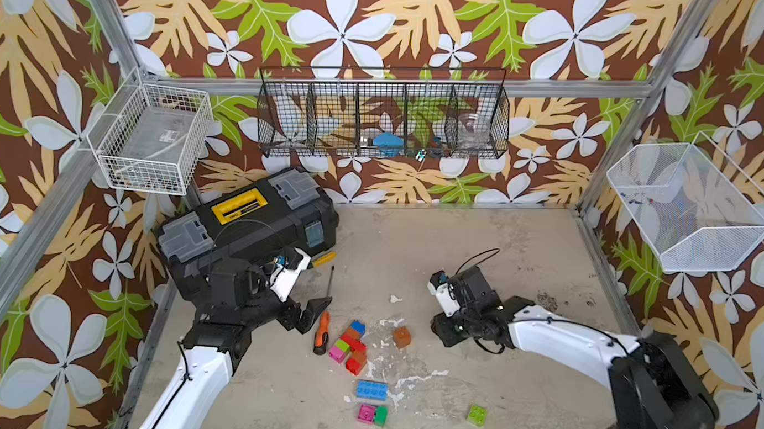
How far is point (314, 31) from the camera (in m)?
0.864
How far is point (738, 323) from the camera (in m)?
0.740
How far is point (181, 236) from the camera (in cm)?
91.8
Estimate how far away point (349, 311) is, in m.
1.008
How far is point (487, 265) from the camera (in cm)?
109.0
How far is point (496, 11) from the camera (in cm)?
83.3
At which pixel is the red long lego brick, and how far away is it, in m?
(355, 344), 0.923 m
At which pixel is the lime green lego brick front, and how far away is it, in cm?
(477, 416), 83.7 cm
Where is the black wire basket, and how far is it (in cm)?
(410, 113), 98.7 cm
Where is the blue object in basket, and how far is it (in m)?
(389, 144), 0.961 m
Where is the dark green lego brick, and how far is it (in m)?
(380, 415), 0.835 m
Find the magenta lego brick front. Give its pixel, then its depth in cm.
(366, 414), 83.5 cm
